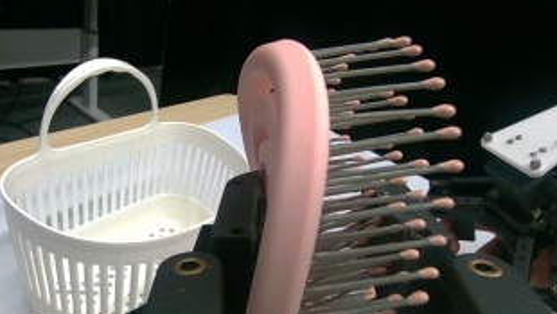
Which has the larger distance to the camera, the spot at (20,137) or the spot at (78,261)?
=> The spot at (20,137)
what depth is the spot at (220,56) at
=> About 1.6 m
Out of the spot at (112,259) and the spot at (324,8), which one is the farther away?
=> The spot at (324,8)
